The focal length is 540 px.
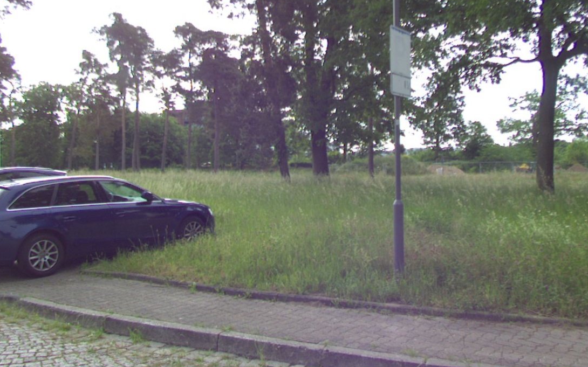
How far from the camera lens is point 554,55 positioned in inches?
794

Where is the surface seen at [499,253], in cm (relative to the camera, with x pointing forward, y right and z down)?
(637, 236, 78)

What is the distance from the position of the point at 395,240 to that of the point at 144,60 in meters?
66.3

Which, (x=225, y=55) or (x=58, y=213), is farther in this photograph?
(x=225, y=55)

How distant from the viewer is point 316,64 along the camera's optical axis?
34.4 m

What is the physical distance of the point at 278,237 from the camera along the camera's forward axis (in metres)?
8.38

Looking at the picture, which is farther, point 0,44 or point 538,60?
point 0,44

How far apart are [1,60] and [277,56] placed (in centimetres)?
4663

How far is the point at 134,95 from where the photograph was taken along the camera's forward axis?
211ft

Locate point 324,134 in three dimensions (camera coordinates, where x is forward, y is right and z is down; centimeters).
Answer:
(3761, 211, -330)

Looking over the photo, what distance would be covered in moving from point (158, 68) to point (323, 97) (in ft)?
123

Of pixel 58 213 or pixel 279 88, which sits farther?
pixel 279 88

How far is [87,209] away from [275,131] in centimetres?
2252

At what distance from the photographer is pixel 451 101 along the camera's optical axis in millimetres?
24291

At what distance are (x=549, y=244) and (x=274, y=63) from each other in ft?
77.1

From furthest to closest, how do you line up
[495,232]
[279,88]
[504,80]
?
[279,88] → [504,80] → [495,232]

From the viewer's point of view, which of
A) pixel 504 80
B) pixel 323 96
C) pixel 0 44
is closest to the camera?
pixel 504 80

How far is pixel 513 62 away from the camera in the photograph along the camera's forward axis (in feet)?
69.1

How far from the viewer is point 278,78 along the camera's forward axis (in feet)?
94.8

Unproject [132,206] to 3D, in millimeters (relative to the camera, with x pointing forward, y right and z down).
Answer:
(8922, -2716, 380)

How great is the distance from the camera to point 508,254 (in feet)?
20.3

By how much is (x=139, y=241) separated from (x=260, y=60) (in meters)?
20.9

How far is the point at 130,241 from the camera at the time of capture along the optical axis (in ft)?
25.1
